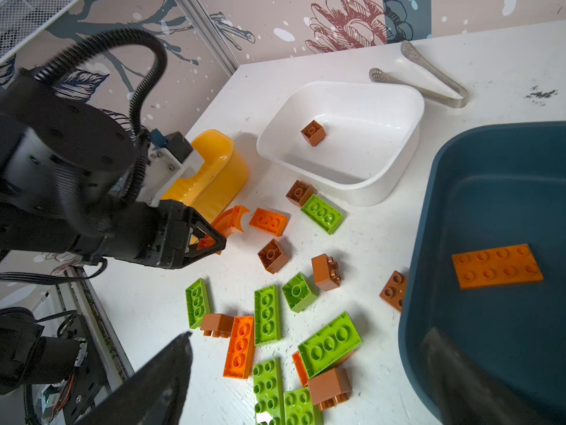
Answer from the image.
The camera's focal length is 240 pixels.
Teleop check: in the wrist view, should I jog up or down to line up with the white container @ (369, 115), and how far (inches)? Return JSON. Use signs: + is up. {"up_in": 1.5}
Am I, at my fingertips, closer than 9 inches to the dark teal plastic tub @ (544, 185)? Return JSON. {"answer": false}
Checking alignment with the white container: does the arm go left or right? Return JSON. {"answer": "right"}
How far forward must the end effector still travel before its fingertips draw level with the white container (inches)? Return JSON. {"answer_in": 13.7}
